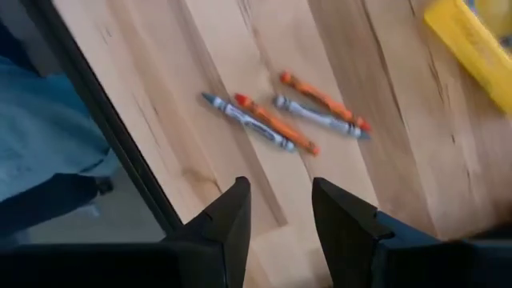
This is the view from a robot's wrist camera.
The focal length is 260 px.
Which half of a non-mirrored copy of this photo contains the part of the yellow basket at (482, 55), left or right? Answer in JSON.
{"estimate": "right"}
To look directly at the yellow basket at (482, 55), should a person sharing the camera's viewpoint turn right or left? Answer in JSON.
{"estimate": "right"}
